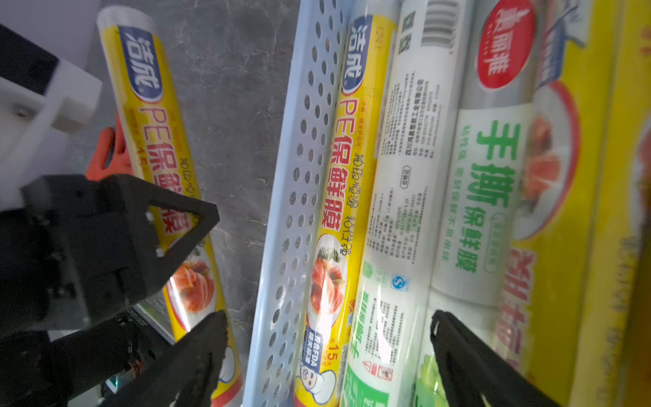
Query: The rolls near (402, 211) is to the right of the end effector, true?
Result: yes
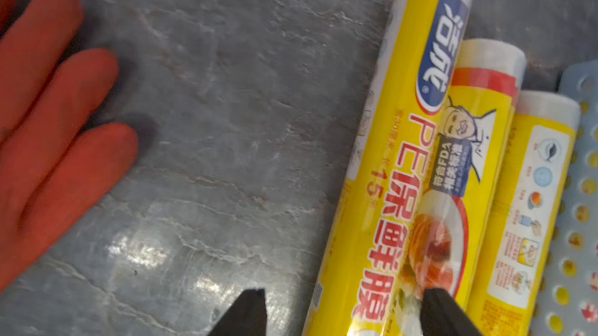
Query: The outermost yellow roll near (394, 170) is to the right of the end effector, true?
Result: yes
